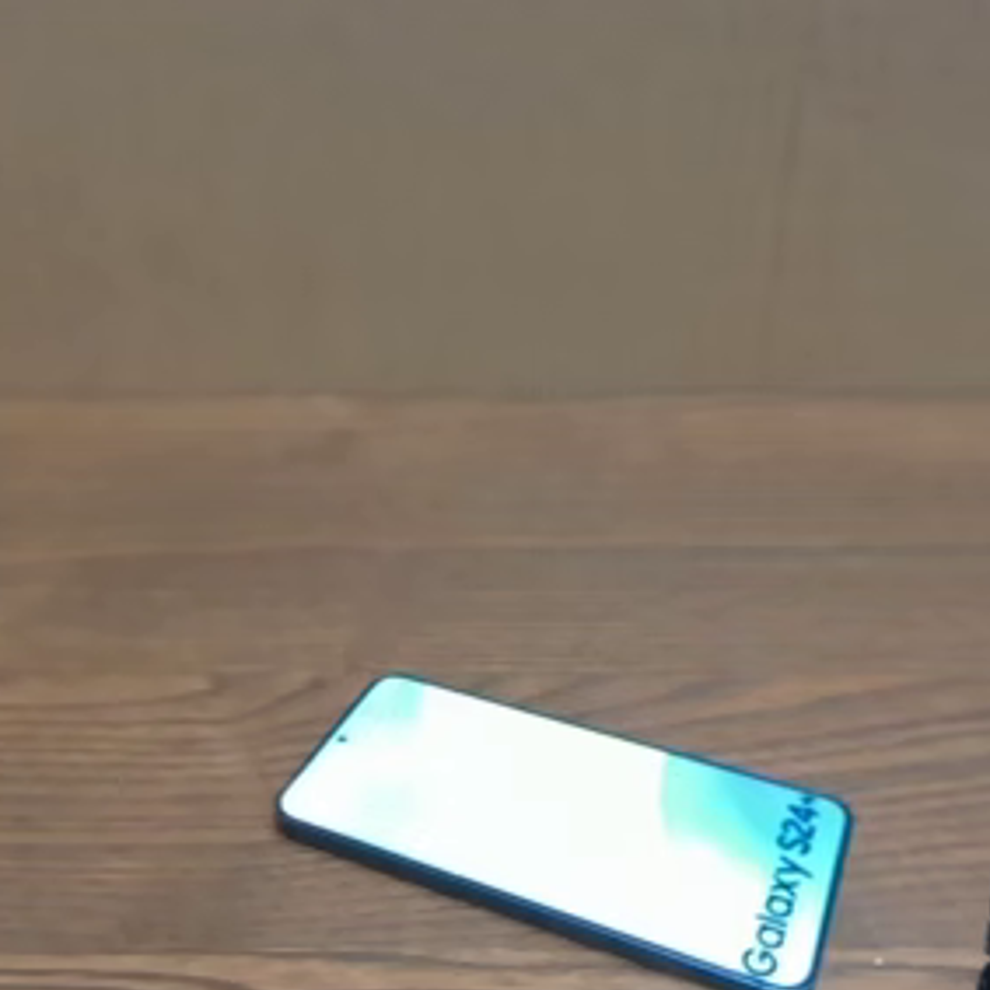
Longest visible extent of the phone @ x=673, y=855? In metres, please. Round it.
0.16 metres
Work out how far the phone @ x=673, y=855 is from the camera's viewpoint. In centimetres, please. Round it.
32 centimetres
